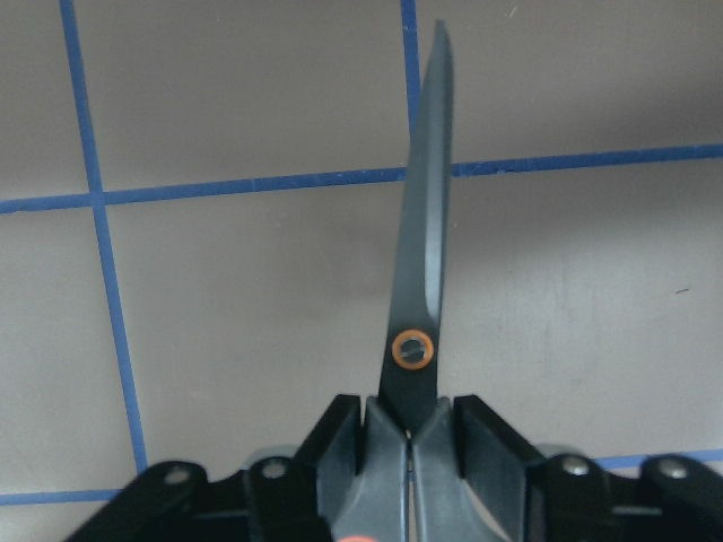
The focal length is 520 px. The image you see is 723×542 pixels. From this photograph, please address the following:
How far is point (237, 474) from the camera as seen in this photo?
0.110 metres

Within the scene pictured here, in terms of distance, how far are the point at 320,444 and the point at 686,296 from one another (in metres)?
0.372

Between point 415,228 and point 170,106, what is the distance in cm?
31.0

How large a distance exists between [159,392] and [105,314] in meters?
0.074

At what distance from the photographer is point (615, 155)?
38.3cm

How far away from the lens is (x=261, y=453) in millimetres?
416

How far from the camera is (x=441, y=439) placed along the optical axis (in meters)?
0.138

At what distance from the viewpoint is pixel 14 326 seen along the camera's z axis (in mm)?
409

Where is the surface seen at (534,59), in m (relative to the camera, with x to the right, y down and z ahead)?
(0.121, -0.152, 0.375)

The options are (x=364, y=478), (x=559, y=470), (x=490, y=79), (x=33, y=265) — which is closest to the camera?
(x=559, y=470)

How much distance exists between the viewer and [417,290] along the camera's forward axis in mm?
139

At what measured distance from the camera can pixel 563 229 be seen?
0.390m

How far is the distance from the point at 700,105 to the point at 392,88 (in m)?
0.224

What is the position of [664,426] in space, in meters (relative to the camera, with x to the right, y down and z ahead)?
(0.234, 0.123, 0.409)

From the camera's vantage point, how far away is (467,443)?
14.1 centimetres

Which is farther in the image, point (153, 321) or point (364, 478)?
point (153, 321)

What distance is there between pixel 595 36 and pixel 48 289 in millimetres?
450

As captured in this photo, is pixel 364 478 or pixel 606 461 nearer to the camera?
pixel 364 478

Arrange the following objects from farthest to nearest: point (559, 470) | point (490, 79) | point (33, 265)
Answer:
point (33, 265) > point (490, 79) > point (559, 470)

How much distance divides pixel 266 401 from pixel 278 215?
14.7 centimetres

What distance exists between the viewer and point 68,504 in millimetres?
427

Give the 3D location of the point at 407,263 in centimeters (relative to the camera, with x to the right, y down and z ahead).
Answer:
(1.1, -0.2, 14.0)
